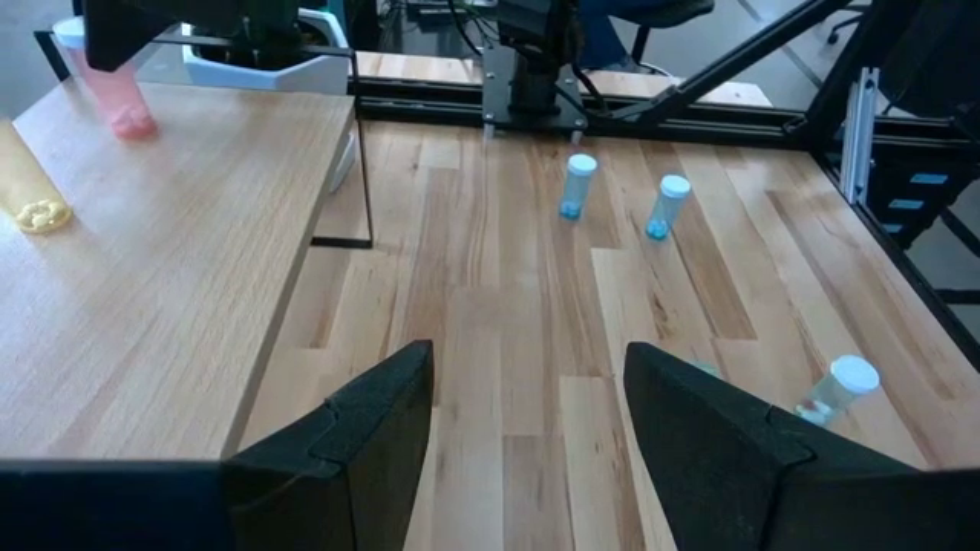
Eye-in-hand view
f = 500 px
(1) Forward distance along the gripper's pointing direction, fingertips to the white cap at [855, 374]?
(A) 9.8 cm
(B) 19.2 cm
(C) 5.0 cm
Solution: (B) 19.2 cm
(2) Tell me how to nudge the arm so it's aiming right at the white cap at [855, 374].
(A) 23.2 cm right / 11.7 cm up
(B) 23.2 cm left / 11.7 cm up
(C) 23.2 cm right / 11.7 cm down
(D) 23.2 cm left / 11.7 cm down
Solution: (C) 23.2 cm right / 11.7 cm down
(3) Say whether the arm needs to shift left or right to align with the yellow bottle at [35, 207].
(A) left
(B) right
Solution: (A) left
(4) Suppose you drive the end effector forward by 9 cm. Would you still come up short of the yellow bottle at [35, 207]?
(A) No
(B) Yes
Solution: (B) Yes
